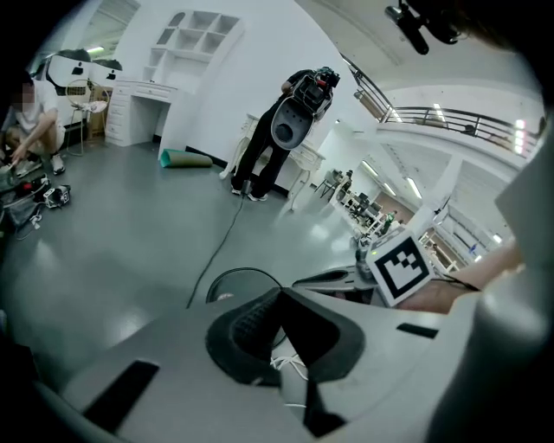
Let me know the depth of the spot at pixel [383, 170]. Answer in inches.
roughly 190.5 in
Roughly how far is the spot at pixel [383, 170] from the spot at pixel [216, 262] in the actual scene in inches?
roughly 284.7 in
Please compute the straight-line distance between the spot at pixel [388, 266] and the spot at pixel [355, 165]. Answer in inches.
roughly 223.5 in
